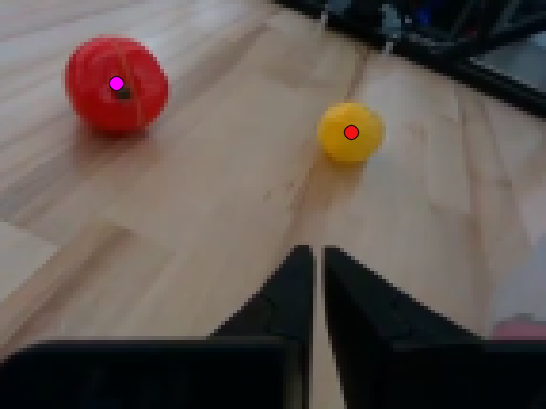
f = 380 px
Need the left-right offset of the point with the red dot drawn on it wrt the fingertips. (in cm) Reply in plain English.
Looks like 3.9 centimetres to the right.
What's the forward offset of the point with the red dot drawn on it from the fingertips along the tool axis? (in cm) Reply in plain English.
The point with the red dot drawn on it: 18.4 centimetres.
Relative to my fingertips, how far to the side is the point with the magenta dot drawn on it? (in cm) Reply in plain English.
I'd say 10.7 centimetres to the left.
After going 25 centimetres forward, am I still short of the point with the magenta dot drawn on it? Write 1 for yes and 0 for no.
0
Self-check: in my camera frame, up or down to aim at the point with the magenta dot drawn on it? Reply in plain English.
Up, in the image.
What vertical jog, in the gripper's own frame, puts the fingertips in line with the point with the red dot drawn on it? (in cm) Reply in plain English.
I'd say 0.8 centimetres up.
